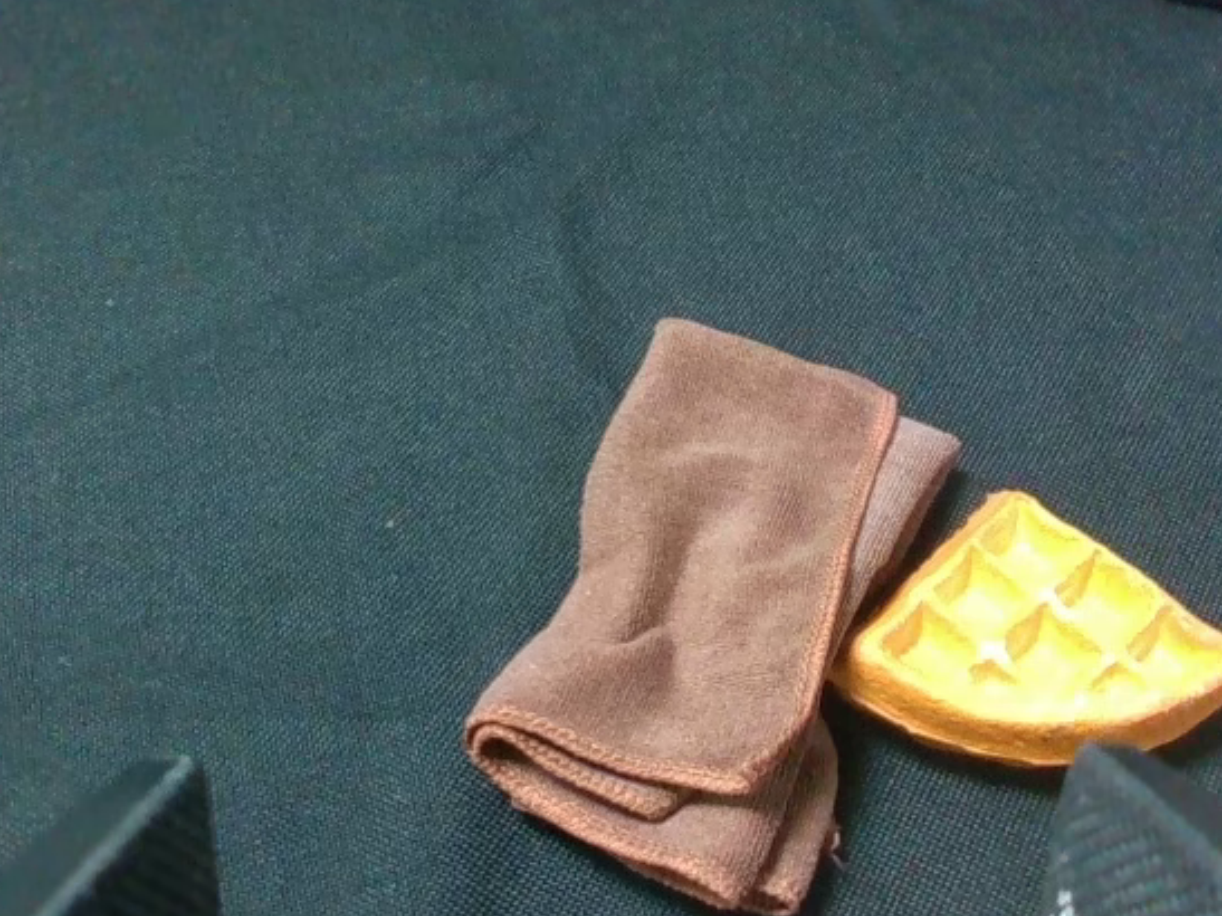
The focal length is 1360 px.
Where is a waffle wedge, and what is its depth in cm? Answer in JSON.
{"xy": [1039, 637], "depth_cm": 33.5}
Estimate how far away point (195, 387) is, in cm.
40.4
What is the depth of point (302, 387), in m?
0.403
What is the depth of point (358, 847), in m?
0.321
